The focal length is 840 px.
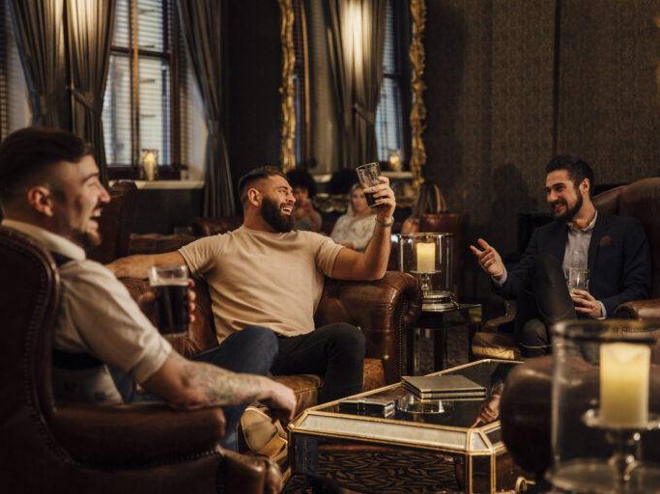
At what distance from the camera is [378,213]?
312cm

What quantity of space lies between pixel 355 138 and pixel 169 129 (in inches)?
70.0

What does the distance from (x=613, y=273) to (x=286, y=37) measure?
451cm

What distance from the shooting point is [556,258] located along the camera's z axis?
11.2ft

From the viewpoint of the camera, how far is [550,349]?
327 centimetres

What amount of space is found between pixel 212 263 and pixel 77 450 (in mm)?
1633

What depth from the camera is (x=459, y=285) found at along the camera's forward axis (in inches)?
288

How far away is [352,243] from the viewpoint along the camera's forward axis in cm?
560

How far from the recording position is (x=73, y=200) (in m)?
1.77

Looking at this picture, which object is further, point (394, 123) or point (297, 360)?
point (394, 123)

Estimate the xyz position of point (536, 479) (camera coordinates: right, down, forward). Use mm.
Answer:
(422, 474, 1714)

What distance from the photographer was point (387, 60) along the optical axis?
329 inches

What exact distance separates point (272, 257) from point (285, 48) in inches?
174

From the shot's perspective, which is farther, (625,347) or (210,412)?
(210,412)

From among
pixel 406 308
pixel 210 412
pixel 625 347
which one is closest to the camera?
pixel 625 347

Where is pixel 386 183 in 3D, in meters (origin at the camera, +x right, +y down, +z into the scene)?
(0.20, -0.23, 2.99)

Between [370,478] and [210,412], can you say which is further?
[370,478]

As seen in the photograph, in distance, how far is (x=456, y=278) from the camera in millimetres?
6867

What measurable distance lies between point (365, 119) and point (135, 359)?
6.40 meters

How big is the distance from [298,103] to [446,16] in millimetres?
1578

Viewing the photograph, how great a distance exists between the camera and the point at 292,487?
293 centimetres

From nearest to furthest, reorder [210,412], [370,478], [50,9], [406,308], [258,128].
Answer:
[210,412], [370,478], [406,308], [50,9], [258,128]

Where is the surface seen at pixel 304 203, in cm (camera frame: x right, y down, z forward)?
(-18, -32, 615)
